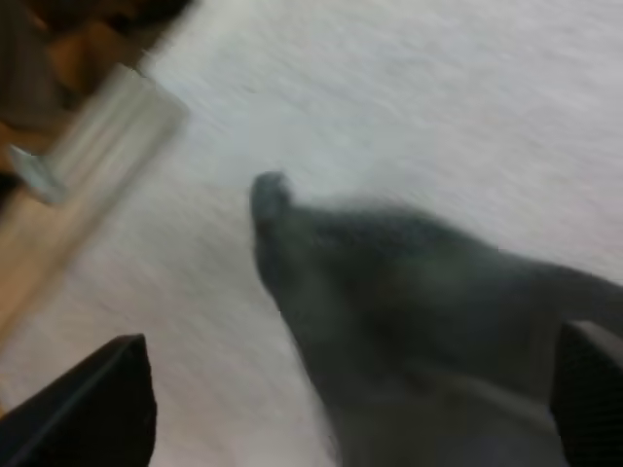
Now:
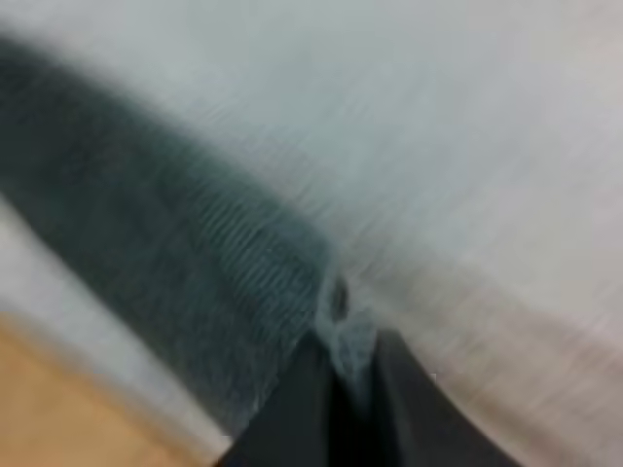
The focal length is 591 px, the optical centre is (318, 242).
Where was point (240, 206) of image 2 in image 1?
out of view
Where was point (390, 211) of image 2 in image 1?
out of view
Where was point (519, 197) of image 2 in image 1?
out of view
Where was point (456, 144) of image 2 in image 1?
out of view
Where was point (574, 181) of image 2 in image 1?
out of view
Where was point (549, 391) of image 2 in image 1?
out of view
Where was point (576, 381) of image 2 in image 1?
out of view
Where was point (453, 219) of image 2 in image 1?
out of view
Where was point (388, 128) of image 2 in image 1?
out of view
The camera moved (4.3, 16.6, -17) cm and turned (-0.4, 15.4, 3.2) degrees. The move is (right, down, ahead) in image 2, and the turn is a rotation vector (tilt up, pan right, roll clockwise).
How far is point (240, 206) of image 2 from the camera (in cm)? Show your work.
In image 1: out of view, so can't triangulate
Estimated depth ≈ 46.3 cm
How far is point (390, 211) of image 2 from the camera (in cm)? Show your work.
In image 1: out of view, so can't triangulate
Estimated depth ≈ 44.4 cm
